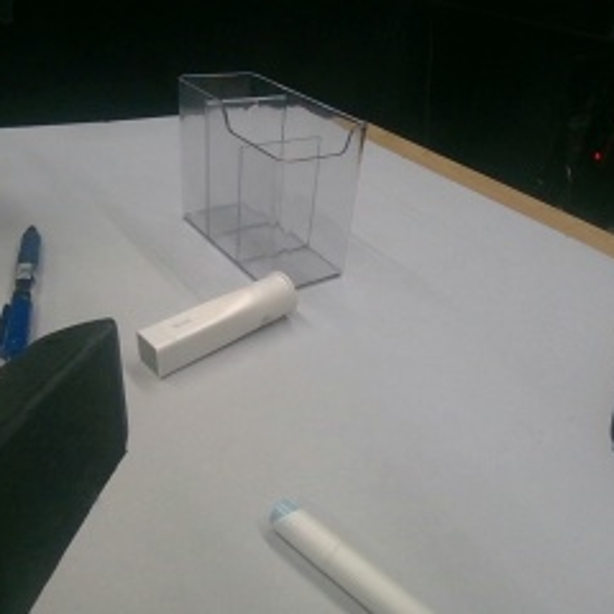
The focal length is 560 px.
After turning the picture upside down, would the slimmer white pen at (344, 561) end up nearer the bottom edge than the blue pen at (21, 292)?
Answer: no
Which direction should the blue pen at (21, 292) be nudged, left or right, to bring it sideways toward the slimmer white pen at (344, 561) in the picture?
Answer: right
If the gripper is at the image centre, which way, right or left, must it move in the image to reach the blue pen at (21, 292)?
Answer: left
